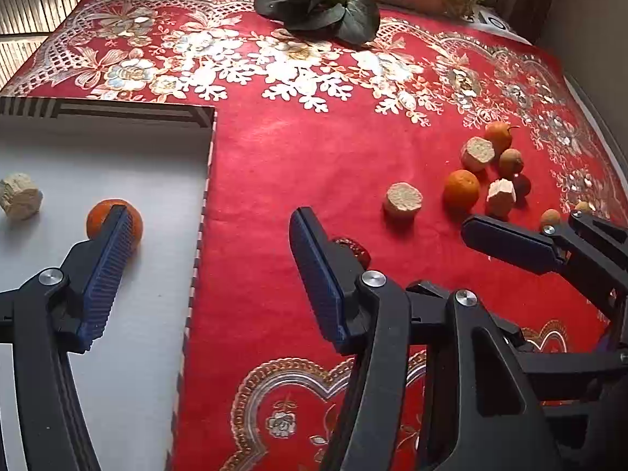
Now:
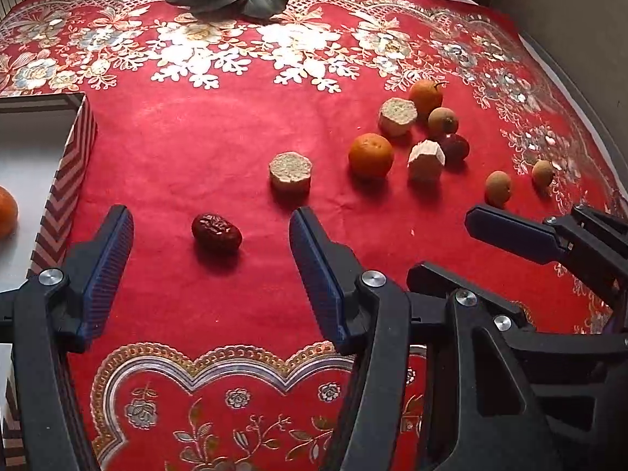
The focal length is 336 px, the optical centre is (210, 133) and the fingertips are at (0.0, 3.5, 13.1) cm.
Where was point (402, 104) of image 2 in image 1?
[482, 144]
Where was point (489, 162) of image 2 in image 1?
[542, 200]
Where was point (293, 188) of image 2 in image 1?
[404, 216]
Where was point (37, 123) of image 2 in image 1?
[151, 131]
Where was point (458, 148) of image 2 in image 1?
[523, 187]
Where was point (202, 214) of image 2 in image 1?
[337, 237]
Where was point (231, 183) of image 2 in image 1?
[351, 207]
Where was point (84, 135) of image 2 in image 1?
[214, 151]
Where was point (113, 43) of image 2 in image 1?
[213, 51]
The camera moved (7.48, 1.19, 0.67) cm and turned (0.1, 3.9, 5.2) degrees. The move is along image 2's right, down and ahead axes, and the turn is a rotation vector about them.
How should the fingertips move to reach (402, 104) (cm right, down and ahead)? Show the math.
Match in image 1: (482, 144)
Lens distortion: too large to triangulate
Depth by eye: about 23.9 cm
Right of the camera: about 15.5 cm
Down from the camera: about -2.4 cm
From the fingertips = (right, down, depth) - fingertips = (15.5, -2.4, 23.9) - (0.0, 3.5, 13.1) = (15.5, -5.9, 10.8) cm
Would closing now pinch that exact spot? no
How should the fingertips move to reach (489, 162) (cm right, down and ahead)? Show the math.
Match in image 1: (542, 200)
Lens distortion: too large to triangulate
Depth by eye: about 21.5 cm
Right of the camera: about 24.2 cm
Down from the camera: about 2.5 cm
From the fingertips = (right, down, depth) - fingertips = (24.2, 2.5, 21.5) - (0.0, 3.5, 13.1) = (24.2, -1.0, 8.4) cm
Would closing now pinch that exact spot? no
